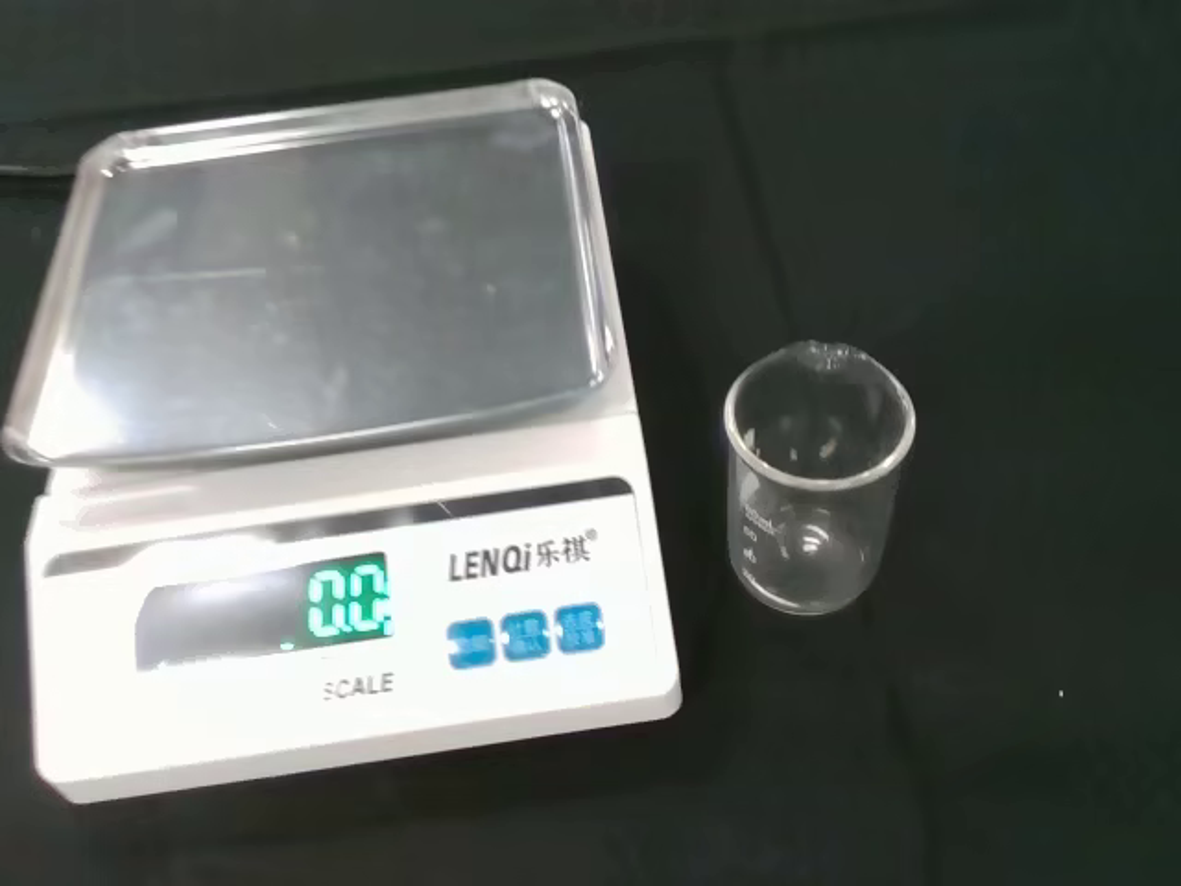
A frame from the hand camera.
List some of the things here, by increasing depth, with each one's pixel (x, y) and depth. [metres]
1. white digital scale: [333, 414]; 0.342 m
2. clear glass beaker: [820, 436]; 0.351 m

